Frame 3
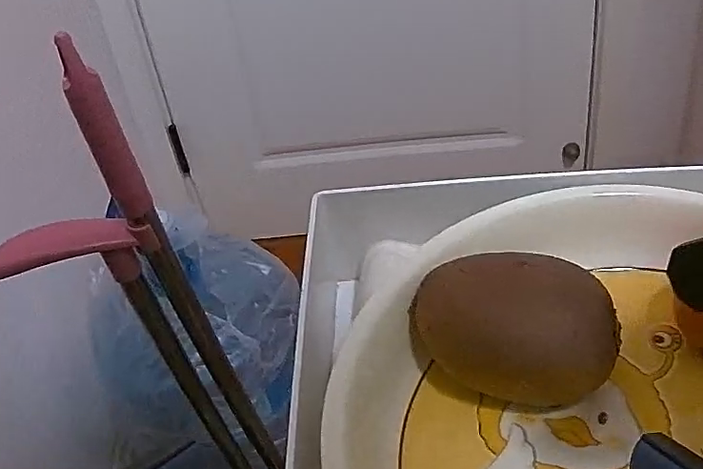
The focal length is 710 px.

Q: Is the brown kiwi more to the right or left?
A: right
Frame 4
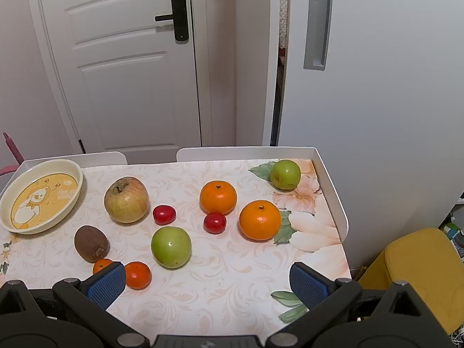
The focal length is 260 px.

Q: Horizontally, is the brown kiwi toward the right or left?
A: left
